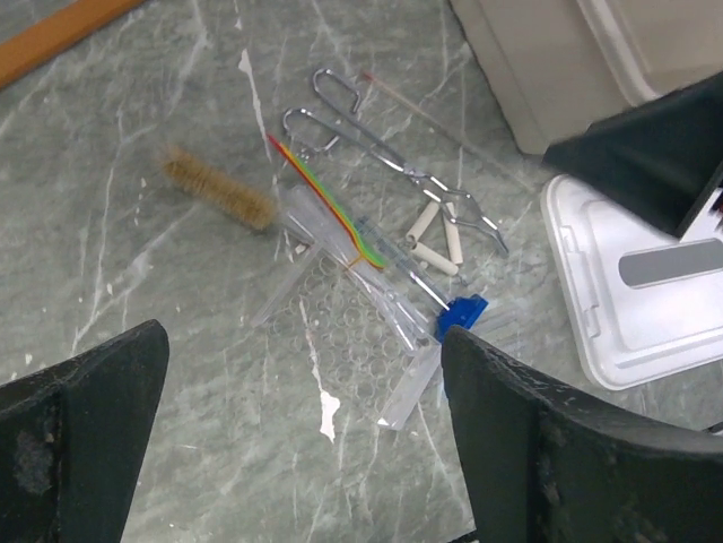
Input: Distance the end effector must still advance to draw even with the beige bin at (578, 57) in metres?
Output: 0.290 metres
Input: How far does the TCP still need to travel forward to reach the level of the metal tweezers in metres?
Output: 0.247 metres
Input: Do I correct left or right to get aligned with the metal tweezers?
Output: Right
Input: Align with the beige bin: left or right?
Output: Right
